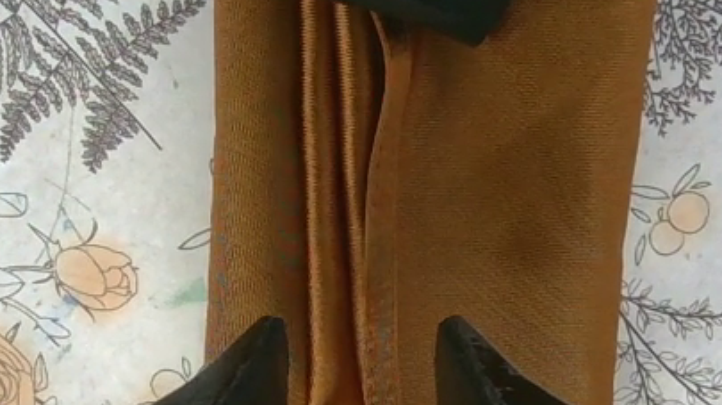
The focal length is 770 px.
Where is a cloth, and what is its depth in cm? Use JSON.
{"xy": [426, 157], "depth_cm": 16.3}
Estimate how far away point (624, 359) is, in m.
0.19
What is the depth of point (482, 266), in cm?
16.8
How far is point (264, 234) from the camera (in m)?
0.16
